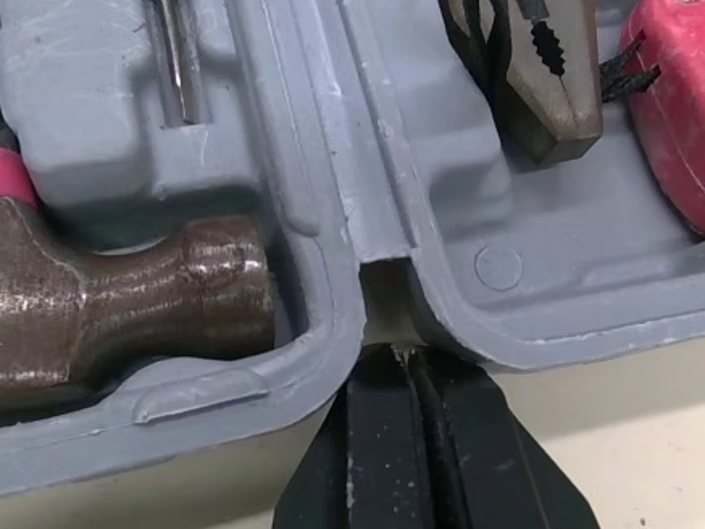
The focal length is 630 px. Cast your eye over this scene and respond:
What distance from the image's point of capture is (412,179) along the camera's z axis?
0.301ft

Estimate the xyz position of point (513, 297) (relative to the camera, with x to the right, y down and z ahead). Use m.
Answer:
(0.026, 0.006, 0.103)

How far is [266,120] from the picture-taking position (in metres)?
0.09

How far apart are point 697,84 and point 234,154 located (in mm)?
77

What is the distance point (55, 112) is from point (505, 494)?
7.8 centimetres

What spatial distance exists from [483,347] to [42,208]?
0.07 m

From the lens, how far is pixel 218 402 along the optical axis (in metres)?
0.07

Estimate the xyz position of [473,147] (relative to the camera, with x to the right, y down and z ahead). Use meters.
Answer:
(0.019, -0.018, 0.099)

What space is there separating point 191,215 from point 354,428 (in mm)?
43

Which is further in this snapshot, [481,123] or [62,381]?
[481,123]

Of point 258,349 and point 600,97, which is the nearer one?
point 258,349

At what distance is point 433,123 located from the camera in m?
0.10

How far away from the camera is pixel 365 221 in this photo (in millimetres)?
88

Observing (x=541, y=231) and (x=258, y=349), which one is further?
(x=541, y=231)

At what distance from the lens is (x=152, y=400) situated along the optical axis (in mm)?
76

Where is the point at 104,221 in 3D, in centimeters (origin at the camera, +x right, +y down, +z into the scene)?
(-3.7, -0.6, 9.4)

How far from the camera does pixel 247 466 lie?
92mm

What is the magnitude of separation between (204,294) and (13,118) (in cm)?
3.8

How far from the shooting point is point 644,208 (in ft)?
0.36

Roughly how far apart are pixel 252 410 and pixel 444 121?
2.09 inches

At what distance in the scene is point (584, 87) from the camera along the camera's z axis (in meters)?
0.10
